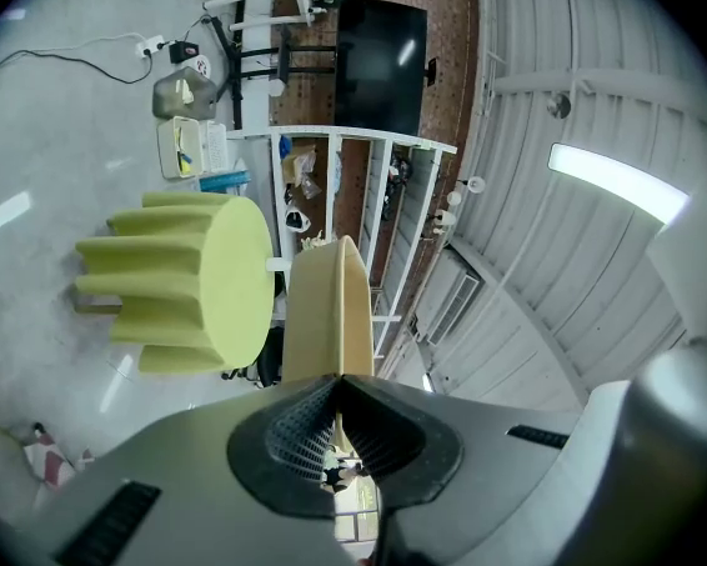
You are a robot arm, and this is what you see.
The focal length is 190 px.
Operator: What's the distance from my viewpoint to the surface at (321, 111)?
A: 9.6 ft B: 5.1 ft C: 33.4 ft D: 17.9 ft
Robot: B: 5.1 ft
Operator: How far into the scene is the surface at (164, 297), counting from the camera?
A: 1.9 ft B: 1.0 ft C: 3.3 ft D: 0.6 ft
Robot: B: 1.0 ft
Operator: Kindly provide the distance between the surface at (171, 256) and the surface at (325, 193).
A: 6.8 ft B: 14.3 ft
Robot: A: 6.8 ft
Operator: Looking at this photo, what's the depth of the surface at (171, 256)?
A: 0.7 ft B: 1.1 ft
Robot: B: 1.1 ft
Operator: What's the range from the camera to the surface at (261, 148)?
A: 12.0 ft B: 26.0 ft C: 5.5 ft
Robot: C: 5.5 ft
Operator: Estimate how far from the lens the surface at (325, 193) is.
A: 1.6 ft B: 3.4 ft C: 7.0 ft
Robot: C: 7.0 ft
Operator: How far does the surface at (222, 387) lie from the point of view of this shot?
A: 5.1 ft B: 20.8 ft C: 10.3 ft
Robot: A: 5.1 ft
